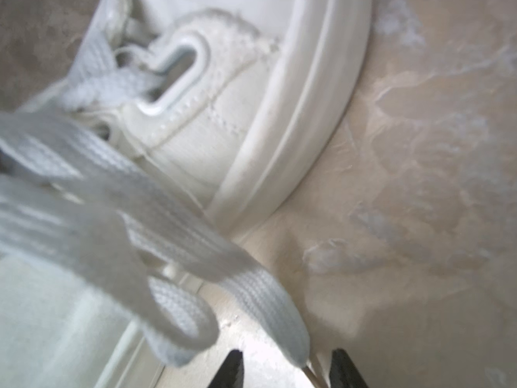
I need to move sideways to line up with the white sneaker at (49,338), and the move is 2.8 in left.
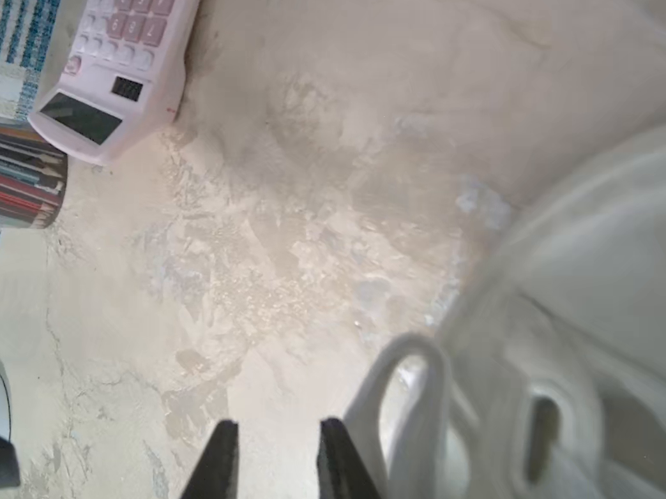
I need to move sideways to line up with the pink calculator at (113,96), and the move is 3.8 in left.
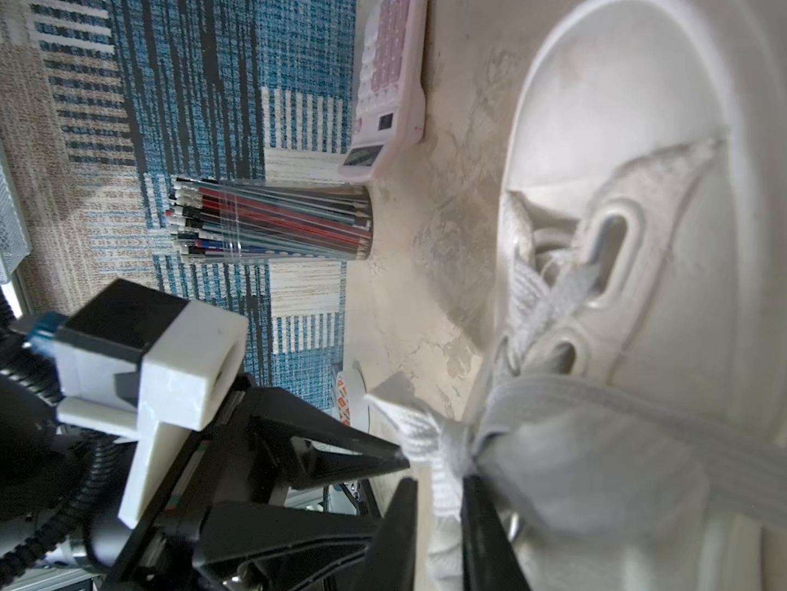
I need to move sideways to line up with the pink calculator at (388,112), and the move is 1.4 in left.
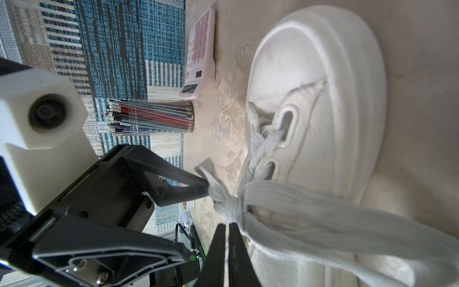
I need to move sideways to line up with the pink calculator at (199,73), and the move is 1.8 in left.
